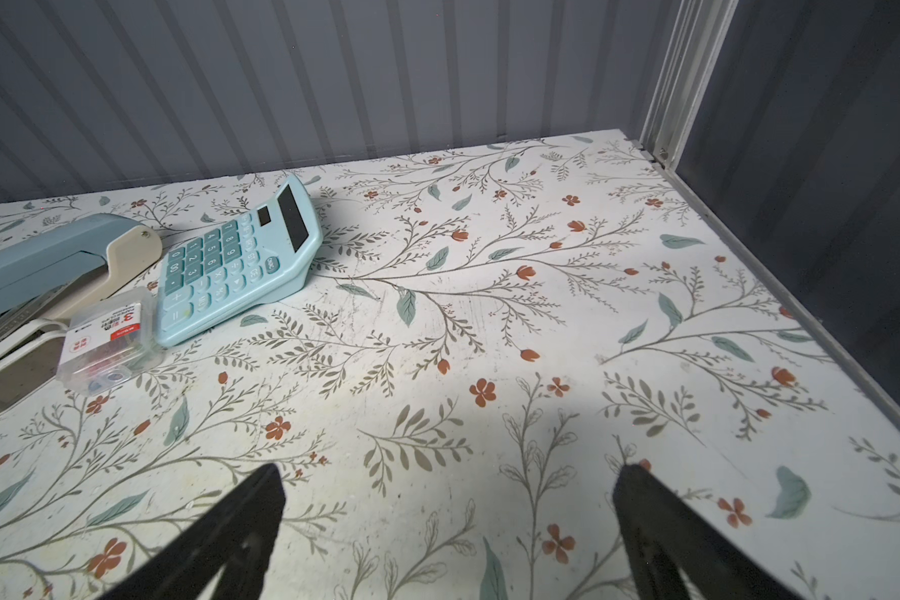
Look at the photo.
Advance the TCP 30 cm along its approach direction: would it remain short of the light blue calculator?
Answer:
No.
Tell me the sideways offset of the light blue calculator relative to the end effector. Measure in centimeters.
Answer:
17.8 to the left
